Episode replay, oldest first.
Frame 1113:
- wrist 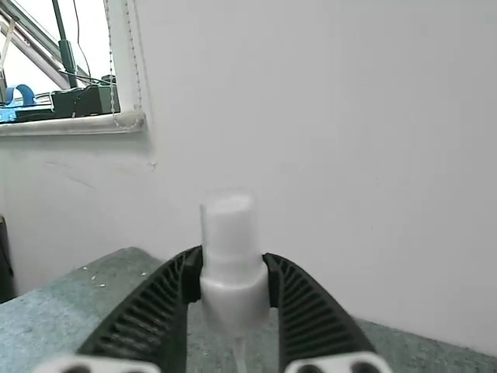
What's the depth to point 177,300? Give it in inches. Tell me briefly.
4.0 inches or so.
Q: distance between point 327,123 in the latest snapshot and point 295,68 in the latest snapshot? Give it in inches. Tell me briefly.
They're about 2.7 inches apart.
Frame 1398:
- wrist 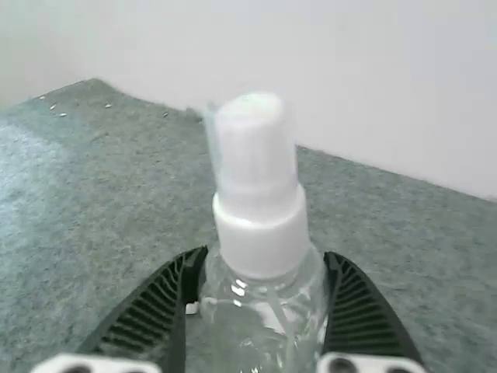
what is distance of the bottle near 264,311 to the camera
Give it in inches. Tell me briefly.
Roughly 4.3 inches from the viewpoint.
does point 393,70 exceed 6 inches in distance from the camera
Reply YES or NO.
YES
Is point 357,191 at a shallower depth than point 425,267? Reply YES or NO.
NO
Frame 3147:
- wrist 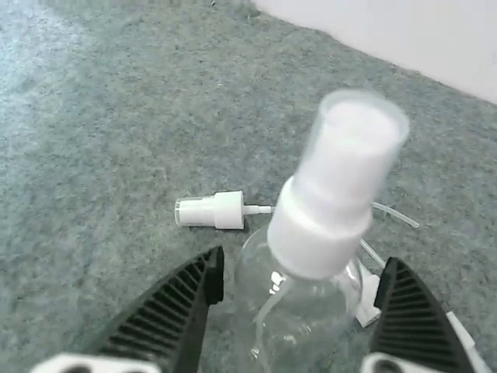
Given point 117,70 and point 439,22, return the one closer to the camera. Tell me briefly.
The nearer one is point 439,22.
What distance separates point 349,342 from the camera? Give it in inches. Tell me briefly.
The camera is 7.1 inches from point 349,342.
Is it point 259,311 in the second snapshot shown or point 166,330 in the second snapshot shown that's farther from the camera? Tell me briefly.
Point 259,311 in the second snapshot shown lies farther out.
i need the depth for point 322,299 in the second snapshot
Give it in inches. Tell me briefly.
About 4.2 inches.
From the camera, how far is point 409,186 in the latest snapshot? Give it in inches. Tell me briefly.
It's about 9.3 inches away.
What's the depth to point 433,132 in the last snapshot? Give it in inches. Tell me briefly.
About 10.4 inches.
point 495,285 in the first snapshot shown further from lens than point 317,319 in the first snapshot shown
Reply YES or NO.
YES
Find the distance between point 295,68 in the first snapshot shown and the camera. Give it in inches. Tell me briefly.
It's roughly 14.6 inches from the lens.
